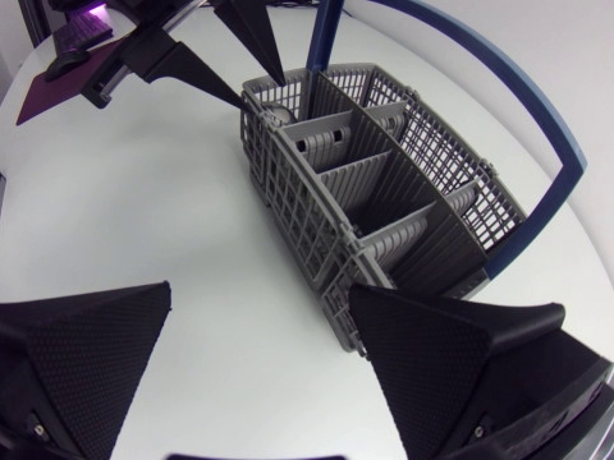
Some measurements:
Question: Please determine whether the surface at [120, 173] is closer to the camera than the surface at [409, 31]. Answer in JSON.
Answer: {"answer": true}

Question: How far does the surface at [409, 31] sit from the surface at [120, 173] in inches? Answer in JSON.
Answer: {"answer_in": 28.1}

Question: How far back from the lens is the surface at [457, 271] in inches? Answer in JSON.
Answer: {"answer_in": 7.1}

